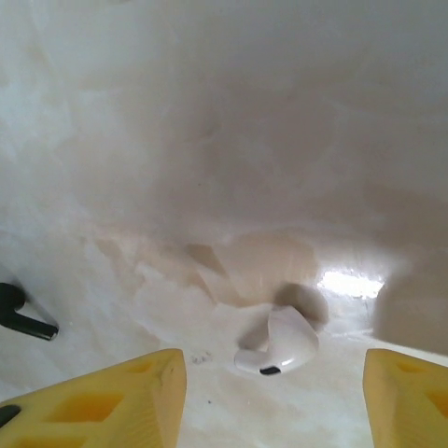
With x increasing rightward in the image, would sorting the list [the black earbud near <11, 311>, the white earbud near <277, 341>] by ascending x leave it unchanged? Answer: Yes
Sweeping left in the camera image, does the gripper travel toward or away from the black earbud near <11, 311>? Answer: Toward
